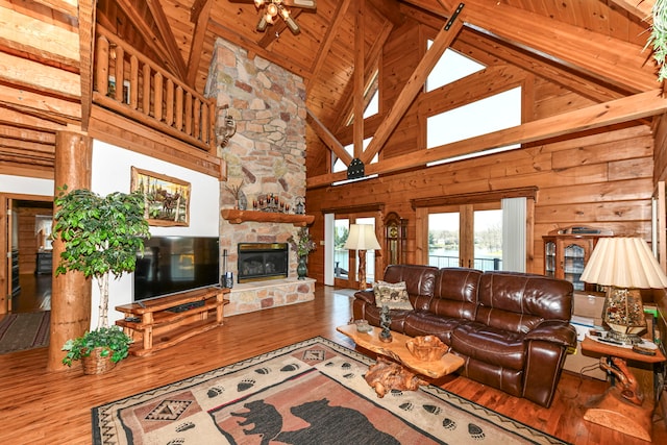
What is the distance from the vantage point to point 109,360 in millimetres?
2963

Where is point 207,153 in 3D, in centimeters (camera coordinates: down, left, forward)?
(-119, 218, 493)

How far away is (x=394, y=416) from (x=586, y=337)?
1.78 metres

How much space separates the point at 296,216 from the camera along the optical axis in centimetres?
593

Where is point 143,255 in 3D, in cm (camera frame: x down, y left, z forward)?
(40, 230, 344)

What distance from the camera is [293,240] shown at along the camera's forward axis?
6.09 metres

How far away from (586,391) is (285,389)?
2758mm

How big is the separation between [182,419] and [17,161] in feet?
16.9

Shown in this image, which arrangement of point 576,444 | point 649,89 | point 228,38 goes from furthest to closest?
point 228,38 > point 649,89 > point 576,444

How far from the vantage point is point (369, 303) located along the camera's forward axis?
3.88 meters

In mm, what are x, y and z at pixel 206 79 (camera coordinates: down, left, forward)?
(-2884, 2558, 5742)

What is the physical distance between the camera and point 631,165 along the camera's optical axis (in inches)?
145

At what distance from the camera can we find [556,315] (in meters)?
2.77

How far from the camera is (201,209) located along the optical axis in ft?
15.6

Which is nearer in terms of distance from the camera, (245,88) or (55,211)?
(55,211)

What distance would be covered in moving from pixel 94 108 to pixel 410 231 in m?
5.46

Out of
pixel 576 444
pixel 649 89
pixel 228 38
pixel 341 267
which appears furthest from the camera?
pixel 341 267

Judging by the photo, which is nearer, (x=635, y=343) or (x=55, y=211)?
(x=635, y=343)

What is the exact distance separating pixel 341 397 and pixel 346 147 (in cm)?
651

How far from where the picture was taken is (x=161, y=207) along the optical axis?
3.98 meters

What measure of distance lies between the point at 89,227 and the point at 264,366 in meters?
2.23

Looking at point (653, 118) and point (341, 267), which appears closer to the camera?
point (653, 118)

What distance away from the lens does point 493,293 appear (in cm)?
323
